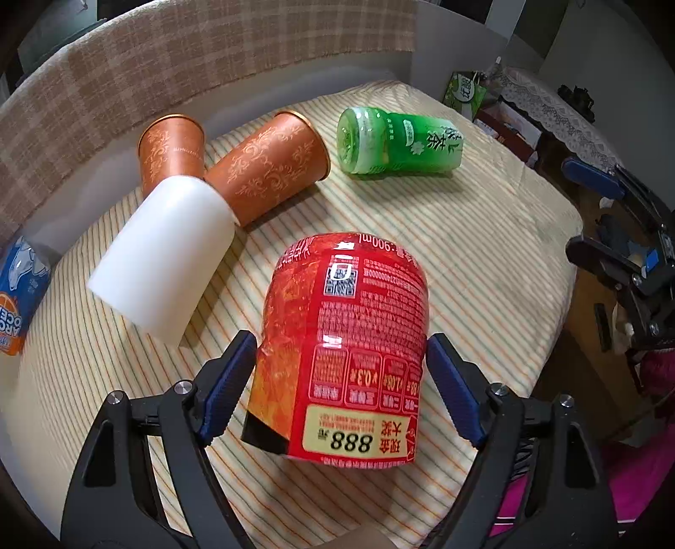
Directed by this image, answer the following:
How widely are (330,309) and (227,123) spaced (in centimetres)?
30.0

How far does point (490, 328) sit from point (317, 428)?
172mm

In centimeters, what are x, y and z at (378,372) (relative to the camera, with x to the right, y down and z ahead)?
(1.4, 3.6, 8.3)

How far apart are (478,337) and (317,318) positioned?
0.151m

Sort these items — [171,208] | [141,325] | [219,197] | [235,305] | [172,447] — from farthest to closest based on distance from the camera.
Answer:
[235,305] → [219,197] → [171,208] → [141,325] → [172,447]

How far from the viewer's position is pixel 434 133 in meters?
0.212

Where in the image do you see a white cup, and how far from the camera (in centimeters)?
(165, 257), 11.7 centimeters

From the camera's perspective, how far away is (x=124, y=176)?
0.207 metres

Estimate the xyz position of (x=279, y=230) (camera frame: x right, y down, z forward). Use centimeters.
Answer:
(-4.8, -3.0, 20.5)

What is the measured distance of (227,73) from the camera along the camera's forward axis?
21.4 centimetres

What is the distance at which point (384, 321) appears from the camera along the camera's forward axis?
0.092 metres

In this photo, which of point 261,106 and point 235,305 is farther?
point 261,106

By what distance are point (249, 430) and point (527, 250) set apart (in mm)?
292

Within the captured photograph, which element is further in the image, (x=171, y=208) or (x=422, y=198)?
(x=422, y=198)

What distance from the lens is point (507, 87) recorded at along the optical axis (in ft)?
2.295

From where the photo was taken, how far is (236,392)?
3.37 inches

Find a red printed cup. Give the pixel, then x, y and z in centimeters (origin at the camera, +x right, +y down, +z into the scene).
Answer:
(344, 338), at (0.2, 2.4, 8.6)

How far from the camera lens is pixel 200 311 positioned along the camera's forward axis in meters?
0.165

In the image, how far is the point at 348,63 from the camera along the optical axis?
0.325 metres
